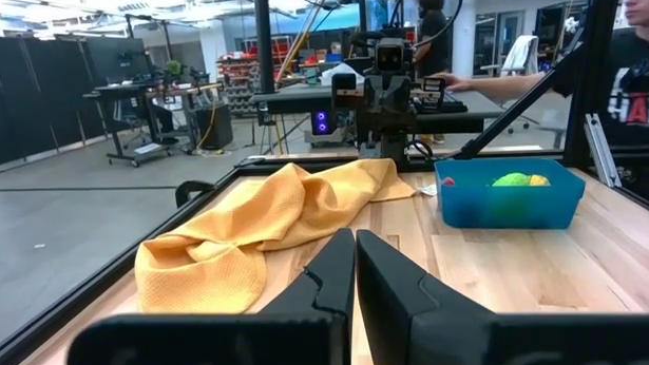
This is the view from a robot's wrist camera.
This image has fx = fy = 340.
What's the camera depth reading for the spot at (x=25, y=347) (centimeters)?
32.1 cm

What's the depth of the spot at (x=462, y=279) in this frame (centimeters)?
38.7 cm

Depth estimate for the spot at (x=577, y=215), please. Measure in centimeters.
50.1 cm

Determine whether the spot at (x=45, y=217) is positioned farther from the camera than the spot at (x=40, y=333).
Yep

Checking: how far is the spot at (x=212, y=127) from my camera right now (centimeters)?
391.2 cm

